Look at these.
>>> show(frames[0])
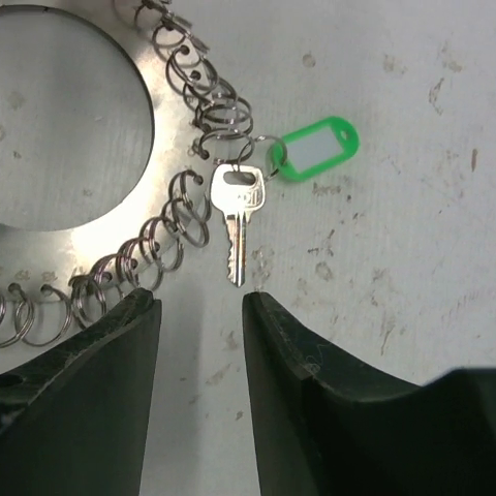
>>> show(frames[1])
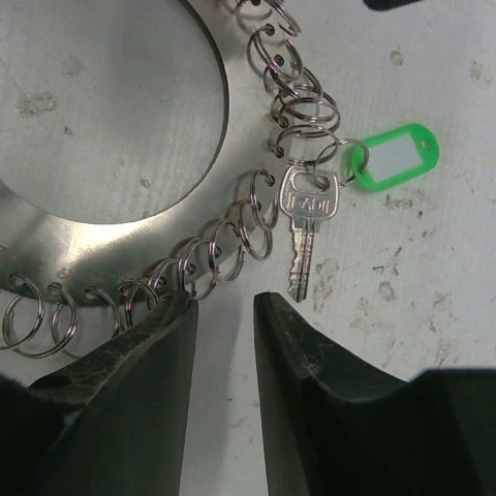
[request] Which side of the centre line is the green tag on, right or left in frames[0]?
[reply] Right
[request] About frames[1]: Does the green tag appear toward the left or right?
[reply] Right
